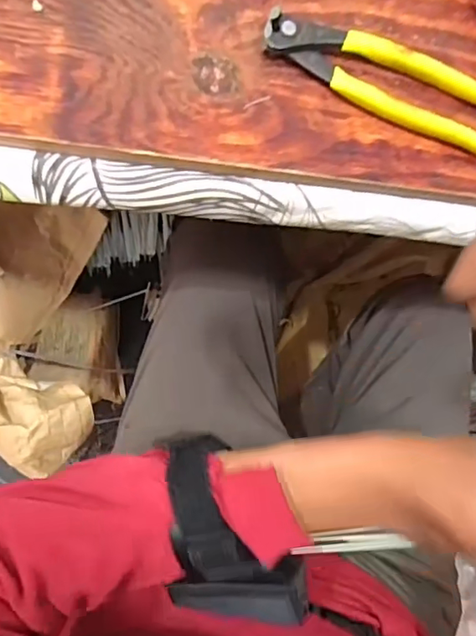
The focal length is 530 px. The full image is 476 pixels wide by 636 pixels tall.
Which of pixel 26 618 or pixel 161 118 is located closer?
pixel 26 618

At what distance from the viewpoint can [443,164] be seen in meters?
0.369

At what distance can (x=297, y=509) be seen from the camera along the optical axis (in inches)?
8.68

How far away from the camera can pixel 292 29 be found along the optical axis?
357 mm

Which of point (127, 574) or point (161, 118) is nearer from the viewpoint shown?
point (127, 574)

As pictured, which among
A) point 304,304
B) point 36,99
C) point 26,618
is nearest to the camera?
point 26,618

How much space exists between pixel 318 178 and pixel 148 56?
0.431 feet

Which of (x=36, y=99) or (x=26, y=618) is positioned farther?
(x=36, y=99)

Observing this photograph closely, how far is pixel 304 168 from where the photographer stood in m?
0.355

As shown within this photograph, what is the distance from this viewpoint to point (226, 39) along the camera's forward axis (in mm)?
370

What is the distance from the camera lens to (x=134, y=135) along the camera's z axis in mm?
349

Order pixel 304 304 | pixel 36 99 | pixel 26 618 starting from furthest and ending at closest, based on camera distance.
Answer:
pixel 304 304
pixel 36 99
pixel 26 618

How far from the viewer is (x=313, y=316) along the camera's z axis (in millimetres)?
819

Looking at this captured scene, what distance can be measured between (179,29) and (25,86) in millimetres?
104

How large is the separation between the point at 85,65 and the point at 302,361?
548 millimetres

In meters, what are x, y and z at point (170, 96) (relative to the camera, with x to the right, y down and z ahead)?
(-0.041, -0.137, 0.356)

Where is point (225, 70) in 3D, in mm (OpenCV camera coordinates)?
(-6, -158, 364)

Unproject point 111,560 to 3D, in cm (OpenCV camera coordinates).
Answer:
(-5.5, 10.6, 22.3)

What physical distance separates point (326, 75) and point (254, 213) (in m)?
0.097

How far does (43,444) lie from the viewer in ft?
2.358

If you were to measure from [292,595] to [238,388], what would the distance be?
27.2 centimetres

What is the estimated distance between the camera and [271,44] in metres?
0.356

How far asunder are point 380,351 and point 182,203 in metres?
0.306
